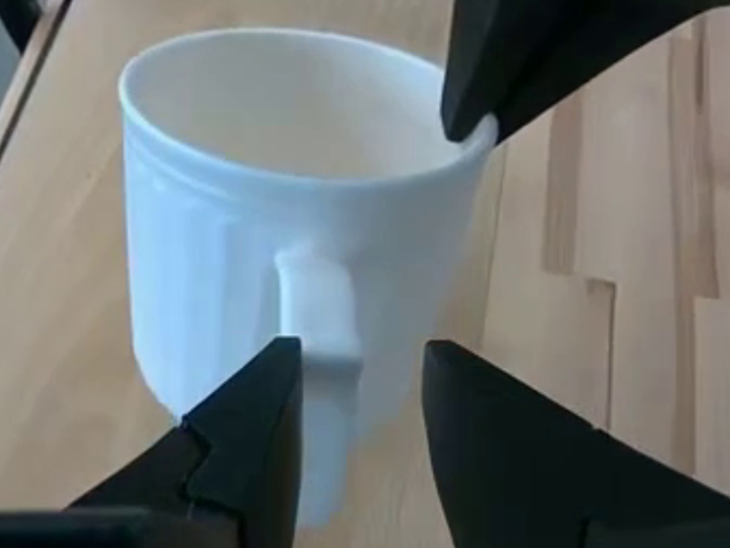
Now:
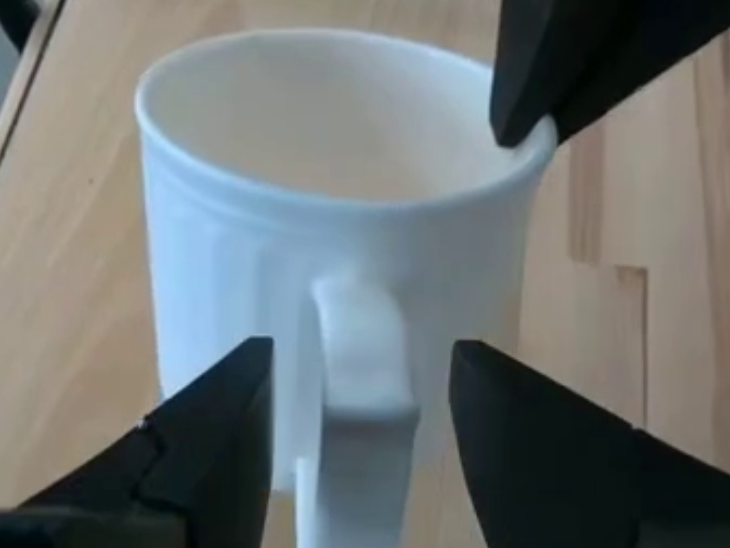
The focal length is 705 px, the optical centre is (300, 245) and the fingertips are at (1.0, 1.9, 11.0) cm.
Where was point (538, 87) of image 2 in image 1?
[480, 87]
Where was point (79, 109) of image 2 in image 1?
[78, 106]
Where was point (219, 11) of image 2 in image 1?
[215, 18]
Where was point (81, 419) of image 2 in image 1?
[66, 402]
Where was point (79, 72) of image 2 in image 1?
[80, 72]
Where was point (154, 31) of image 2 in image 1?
[153, 34]
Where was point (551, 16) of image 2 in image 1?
[492, 25]
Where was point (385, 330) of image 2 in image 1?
[337, 296]
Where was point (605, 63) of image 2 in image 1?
[539, 69]
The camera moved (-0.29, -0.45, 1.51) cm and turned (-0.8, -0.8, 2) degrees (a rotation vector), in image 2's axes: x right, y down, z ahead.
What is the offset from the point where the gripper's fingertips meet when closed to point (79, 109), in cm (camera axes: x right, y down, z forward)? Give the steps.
Match in image 1: (78, 106)
Lens distortion: small
With the camera's turn undone = (78, 106) rotated by (0.8, 0.8, -2) degrees = (83, 104)
Shift in y = 104 - 109 = -5 px, too small to triangulate
Depth ≈ 28.1 cm
Right of the camera = (x - centre x) × depth / focal length = (79 - 300) × 28.1 / 705 = -8.8 cm
Down from the camera = (y - centre y) × depth / focal length = (109 - 245) × 28.1 / 705 = -5.4 cm
Offset = (right, down, depth) - fingertips = (-8.8, -5.4, 28.1) - (1.0, 1.9, 11.0) = (-9.8, -7.3, 17.1) cm
Between the fingers? no
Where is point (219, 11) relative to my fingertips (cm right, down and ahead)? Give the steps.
Match in image 1: (215, 18)
Lens distortion: small
With the camera's turn undone = (215, 18) rotated by (0.8, 0.8, -2) degrees = (217, 10)
Shift in x = 217 - 219 = -2 px, too small to triangulate
Depth ≈ 29.5 cm
Right of the camera = (x - centre x) × depth / focal length = (219 - 300) × 29.5 / 705 = -3.4 cm
Down from the camera = (y - centre y) × depth / focal length = (11 - 245) × 29.5 / 705 = -9.8 cm
Offset = (right, down, depth) - fingertips = (-3.4, -9.8, 29.5) - (1.0, 1.9, 11.0) = (-4.4, -11.7, 18.5) cm
Between the fingers? no
